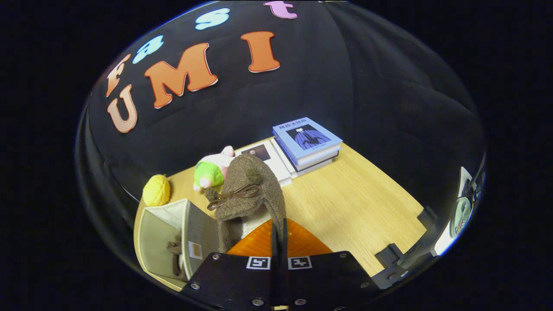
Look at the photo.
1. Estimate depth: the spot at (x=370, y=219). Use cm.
Around 28.4 cm
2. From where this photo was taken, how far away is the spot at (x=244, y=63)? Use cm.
Around 50.3 cm
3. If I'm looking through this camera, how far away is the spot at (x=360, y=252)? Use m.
Around 0.218 m
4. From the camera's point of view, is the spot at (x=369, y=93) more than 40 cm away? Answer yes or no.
Yes
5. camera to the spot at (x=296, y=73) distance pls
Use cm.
Around 60.7 cm
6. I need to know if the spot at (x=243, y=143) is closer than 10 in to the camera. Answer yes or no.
No
